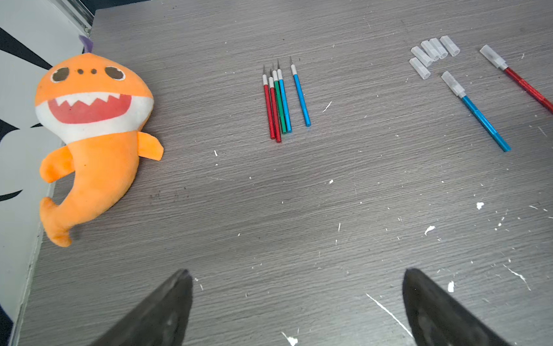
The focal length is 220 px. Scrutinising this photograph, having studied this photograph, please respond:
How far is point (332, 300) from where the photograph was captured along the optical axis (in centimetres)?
25.9

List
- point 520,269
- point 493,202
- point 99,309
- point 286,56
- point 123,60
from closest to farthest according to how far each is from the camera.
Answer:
point 520,269 → point 493,202 → point 99,309 → point 286,56 → point 123,60

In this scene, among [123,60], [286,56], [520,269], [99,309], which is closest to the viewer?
[520,269]

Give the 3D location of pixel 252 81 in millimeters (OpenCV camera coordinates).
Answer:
(-40, -151, 379)

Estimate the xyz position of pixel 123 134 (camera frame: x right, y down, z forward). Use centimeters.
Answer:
(-20.7, -5.1, 31.4)

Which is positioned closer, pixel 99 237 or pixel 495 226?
pixel 495 226

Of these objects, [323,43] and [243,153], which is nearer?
[243,153]

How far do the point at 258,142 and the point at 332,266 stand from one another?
19.1 cm

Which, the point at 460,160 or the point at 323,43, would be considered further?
the point at 323,43

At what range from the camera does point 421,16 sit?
1.257ft

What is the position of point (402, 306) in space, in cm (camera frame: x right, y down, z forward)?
(14.3, 14.0, 24.6)

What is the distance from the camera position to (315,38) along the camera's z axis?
15.60 inches

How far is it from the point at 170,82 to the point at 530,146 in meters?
0.573

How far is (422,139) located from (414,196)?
8.6 centimetres

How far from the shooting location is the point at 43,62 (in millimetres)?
449

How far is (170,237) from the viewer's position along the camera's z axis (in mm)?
308

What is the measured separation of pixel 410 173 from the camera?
0.958 feet

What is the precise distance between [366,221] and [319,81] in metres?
0.223

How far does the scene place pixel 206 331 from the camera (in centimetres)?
26.8

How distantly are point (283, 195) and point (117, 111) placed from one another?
0.246 m

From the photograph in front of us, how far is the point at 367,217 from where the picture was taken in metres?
0.282

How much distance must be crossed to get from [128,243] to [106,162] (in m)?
0.103

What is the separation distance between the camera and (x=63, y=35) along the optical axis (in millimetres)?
487
